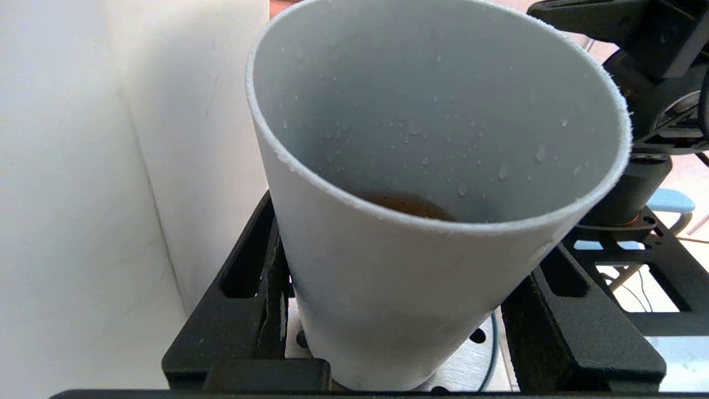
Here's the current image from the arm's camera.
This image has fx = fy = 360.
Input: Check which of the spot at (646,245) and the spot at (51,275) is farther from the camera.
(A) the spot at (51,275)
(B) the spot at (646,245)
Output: B
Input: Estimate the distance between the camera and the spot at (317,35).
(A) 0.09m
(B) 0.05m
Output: A
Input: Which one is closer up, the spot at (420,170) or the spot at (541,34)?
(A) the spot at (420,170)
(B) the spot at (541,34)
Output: B
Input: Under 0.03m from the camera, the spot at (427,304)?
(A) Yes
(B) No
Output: B
